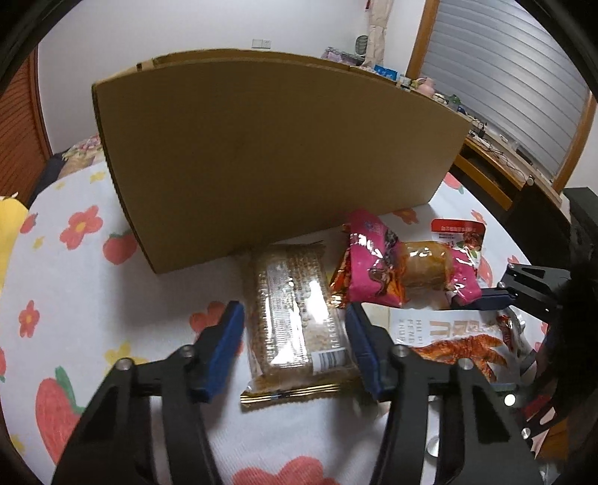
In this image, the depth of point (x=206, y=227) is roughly 12 centimeters.
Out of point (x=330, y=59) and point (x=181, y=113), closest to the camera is point (x=181, y=113).
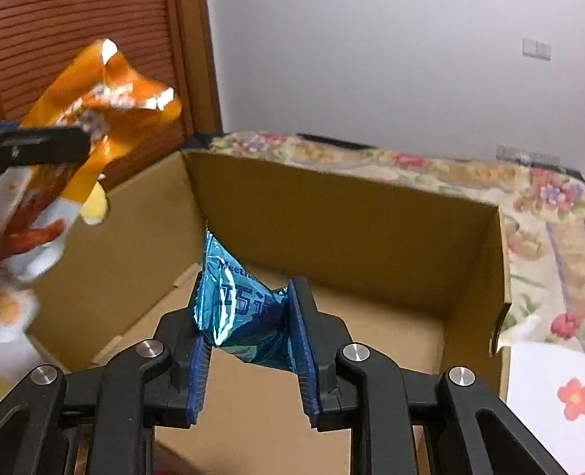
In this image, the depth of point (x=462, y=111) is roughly 168 centimeters.
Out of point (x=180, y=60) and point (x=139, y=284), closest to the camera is point (x=139, y=284).
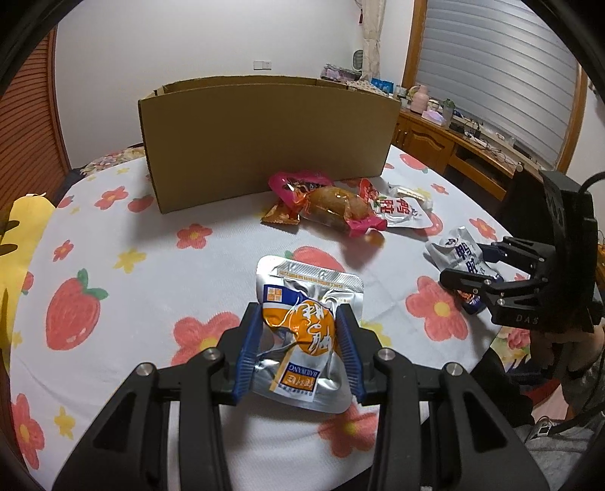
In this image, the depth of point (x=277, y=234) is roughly 21 centimeters.
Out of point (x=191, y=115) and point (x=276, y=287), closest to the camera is point (x=276, y=287).
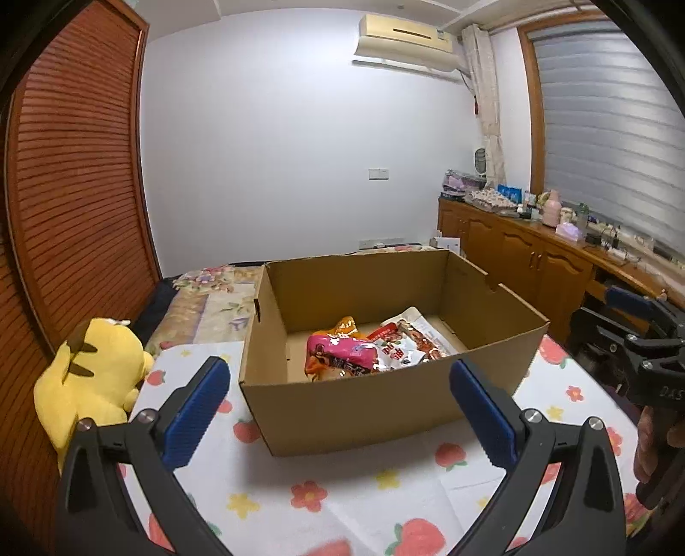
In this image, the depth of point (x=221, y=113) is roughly 150 centimeters.
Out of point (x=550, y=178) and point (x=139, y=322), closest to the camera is point (x=139, y=322).
